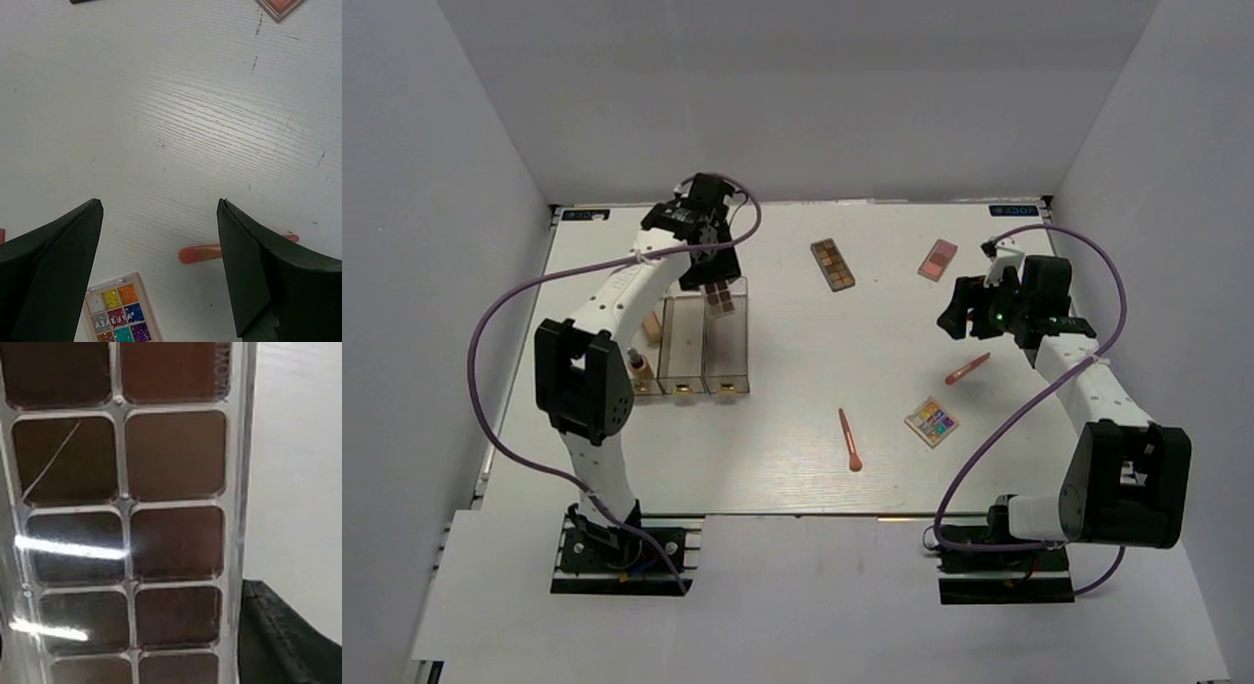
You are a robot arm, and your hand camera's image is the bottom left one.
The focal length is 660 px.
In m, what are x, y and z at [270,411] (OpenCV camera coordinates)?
(0.046, -0.047, 0.311)

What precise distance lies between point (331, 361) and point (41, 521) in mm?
218

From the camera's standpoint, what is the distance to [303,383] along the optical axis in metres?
0.310

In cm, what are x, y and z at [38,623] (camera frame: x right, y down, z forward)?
(-2.9, 2.4, 14.2)

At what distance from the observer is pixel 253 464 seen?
0.317 metres

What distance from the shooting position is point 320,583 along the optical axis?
34.0 cm

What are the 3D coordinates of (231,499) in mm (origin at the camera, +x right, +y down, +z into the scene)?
(12, -3, 129)

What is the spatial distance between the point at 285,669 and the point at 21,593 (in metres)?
0.065

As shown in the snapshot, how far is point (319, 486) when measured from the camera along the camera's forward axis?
325 mm

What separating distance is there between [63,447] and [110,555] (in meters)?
0.026

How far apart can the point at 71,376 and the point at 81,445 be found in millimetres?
13

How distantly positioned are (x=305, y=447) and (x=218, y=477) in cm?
20.3

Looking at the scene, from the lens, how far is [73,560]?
5.28 inches

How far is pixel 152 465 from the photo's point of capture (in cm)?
12.3

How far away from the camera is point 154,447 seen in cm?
12.1

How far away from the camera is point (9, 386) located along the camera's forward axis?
0.367 ft

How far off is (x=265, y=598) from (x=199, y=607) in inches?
0.80

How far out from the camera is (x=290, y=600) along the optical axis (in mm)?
341
